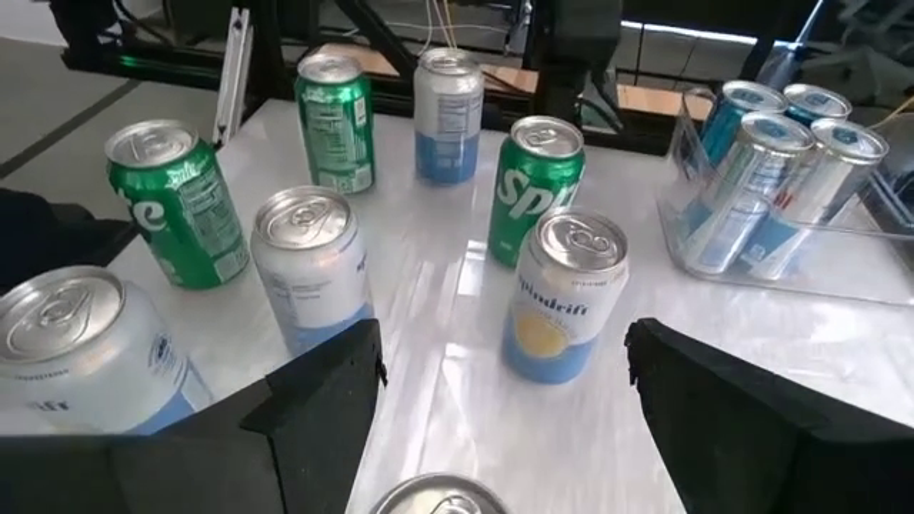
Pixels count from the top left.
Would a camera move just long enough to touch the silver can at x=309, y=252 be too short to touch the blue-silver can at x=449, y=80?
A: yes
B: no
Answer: A
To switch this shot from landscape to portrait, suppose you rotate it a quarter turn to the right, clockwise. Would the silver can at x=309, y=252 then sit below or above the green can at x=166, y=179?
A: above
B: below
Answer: B
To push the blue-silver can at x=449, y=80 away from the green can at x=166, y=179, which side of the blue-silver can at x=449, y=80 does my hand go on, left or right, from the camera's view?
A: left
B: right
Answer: A
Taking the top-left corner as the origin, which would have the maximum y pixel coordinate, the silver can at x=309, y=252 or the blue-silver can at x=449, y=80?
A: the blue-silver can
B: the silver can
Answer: B
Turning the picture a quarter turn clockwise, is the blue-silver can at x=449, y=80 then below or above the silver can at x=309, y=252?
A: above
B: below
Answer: B
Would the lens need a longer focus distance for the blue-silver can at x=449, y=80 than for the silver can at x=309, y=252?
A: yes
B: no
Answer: A
